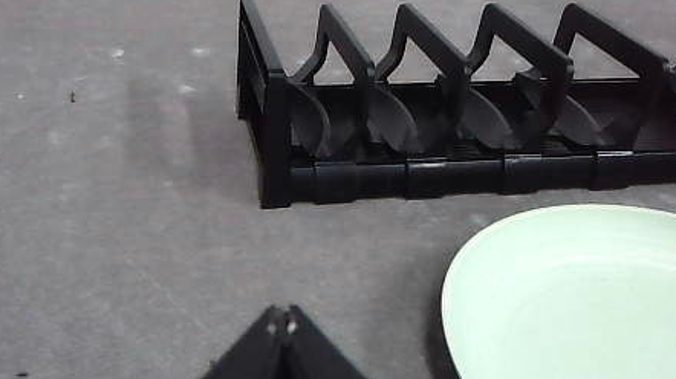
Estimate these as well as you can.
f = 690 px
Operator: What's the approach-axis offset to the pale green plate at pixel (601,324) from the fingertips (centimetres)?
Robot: 15.3
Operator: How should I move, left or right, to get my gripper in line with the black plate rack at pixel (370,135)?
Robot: right
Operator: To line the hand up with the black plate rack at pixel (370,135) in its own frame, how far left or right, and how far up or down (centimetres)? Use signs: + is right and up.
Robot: 5.0, -3.7
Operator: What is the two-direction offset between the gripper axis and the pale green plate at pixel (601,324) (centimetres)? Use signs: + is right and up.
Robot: 14.1, -9.2
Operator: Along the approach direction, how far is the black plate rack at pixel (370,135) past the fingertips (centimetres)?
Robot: 26.5
